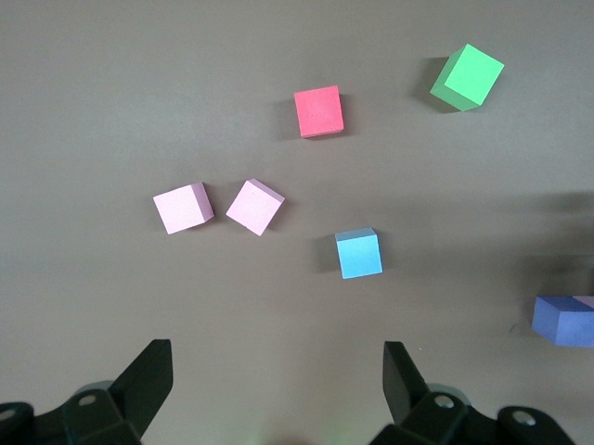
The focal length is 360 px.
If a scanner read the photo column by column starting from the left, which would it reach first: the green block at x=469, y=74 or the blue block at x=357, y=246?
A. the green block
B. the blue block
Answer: B. the blue block
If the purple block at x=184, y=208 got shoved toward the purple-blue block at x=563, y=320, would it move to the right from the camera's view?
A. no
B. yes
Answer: B. yes
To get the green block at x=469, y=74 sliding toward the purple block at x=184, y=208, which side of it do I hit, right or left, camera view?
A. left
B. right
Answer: B. right
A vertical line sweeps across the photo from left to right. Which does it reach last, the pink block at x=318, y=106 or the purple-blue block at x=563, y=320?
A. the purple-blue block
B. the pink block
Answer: A. the purple-blue block
